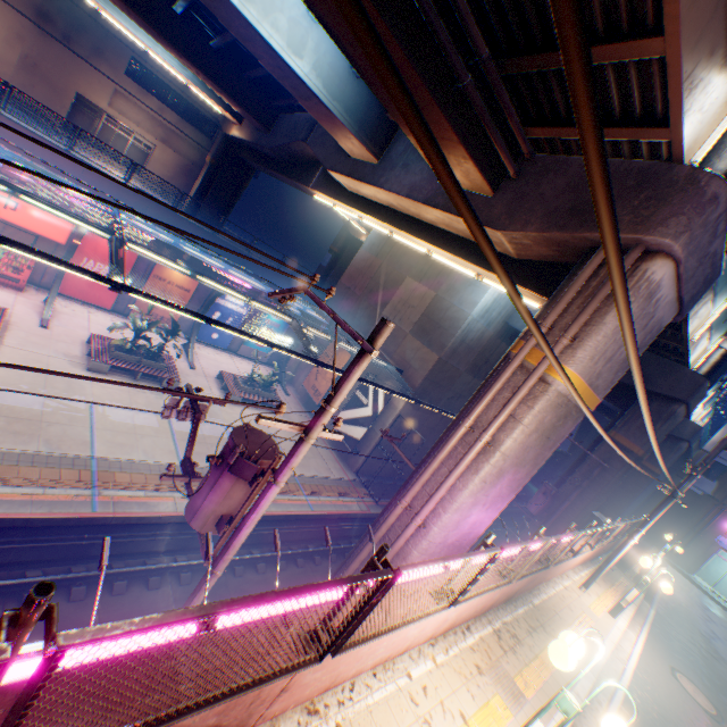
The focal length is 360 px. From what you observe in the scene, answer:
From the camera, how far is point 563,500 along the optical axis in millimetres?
17703

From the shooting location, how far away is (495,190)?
9.40 meters

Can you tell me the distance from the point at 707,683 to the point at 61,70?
52.6 meters

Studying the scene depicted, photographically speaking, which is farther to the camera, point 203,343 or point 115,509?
point 203,343

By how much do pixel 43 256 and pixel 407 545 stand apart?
35.6 ft

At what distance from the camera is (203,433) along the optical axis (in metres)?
17.3

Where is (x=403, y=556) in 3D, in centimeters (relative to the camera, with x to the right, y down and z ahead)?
(98, 470, 888)

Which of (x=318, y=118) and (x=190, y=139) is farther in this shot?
(x=190, y=139)

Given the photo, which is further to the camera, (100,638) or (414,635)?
(414,635)

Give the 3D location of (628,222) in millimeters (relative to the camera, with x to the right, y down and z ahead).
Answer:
(5190, -2768, 7113)

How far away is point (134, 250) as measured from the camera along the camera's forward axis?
11.8 metres

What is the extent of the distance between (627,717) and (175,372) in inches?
815

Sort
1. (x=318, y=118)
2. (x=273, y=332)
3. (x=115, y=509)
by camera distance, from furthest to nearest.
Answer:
(x=273, y=332), (x=318, y=118), (x=115, y=509)

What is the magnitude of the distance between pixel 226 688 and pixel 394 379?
67.2ft

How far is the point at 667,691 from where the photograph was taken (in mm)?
9914

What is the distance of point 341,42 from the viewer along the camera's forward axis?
24.5 ft

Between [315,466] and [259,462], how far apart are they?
52.9ft

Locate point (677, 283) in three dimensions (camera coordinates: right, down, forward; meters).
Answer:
(6.80, -1.73, 7.87)

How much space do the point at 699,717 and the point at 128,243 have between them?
21.2 m

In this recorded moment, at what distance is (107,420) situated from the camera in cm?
1437

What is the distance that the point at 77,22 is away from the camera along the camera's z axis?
2855cm

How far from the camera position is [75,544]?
1082 centimetres

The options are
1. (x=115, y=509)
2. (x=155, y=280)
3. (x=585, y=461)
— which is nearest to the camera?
(x=115, y=509)
